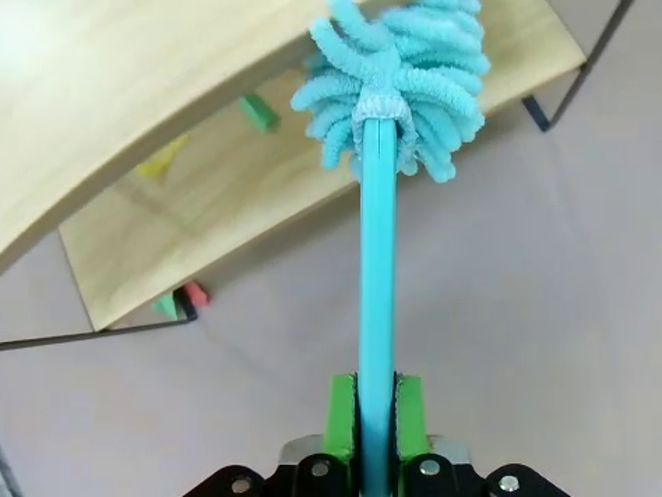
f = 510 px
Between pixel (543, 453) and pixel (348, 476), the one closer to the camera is pixel (348, 476).
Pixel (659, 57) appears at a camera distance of 41.7 cm.
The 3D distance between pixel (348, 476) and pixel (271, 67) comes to 11.4 cm.
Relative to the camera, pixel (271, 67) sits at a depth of 14.4 cm.
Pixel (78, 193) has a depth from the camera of 15.6 cm.
